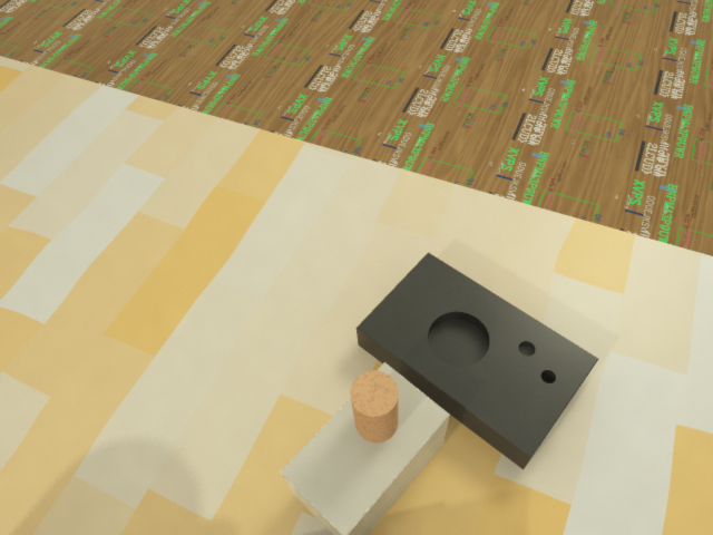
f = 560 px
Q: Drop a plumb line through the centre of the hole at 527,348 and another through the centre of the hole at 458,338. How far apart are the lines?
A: 35 millimeters
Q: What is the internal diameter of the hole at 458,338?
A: 32 millimeters
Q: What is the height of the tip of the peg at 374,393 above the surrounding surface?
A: 33 millimeters
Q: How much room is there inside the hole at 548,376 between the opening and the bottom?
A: 10 millimeters
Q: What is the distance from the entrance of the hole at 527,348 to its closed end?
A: 5 millimeters
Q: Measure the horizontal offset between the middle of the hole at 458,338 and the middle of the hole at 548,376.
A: 48 millimeters
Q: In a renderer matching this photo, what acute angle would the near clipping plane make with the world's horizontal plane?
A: 35°
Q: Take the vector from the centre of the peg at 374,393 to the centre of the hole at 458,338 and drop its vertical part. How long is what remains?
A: 68 millimeters
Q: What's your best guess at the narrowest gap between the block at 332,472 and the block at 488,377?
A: 14 millimeters
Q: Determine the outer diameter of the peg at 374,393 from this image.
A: 19 millimeters
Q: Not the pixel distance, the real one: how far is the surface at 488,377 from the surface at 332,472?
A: 94 millimeters
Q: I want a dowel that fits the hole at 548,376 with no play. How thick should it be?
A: 7 millimeters
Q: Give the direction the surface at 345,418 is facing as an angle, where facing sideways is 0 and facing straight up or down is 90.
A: 90°
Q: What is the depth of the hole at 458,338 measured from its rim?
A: 9 millimeters
